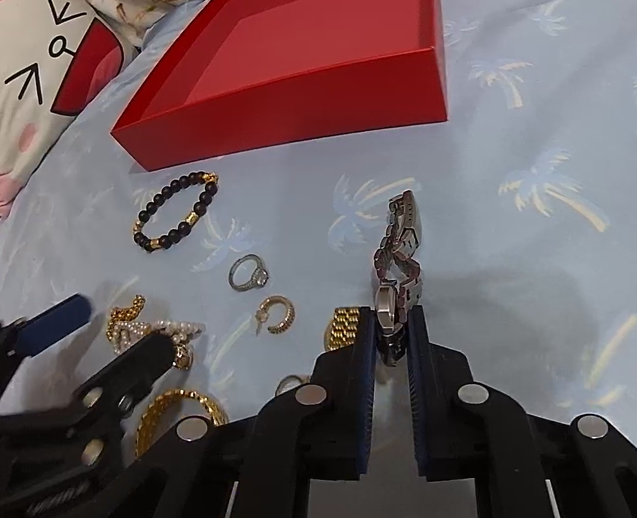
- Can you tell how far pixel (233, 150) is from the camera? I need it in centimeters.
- 25.3 cm
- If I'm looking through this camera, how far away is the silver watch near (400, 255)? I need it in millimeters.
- 155 mm
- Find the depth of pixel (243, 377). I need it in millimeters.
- 167 mm
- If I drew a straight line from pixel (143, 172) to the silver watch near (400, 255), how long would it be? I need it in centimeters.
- 24.3 cm
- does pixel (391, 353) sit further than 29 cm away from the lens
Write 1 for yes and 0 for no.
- 0
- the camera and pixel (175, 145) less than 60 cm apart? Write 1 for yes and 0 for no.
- 1
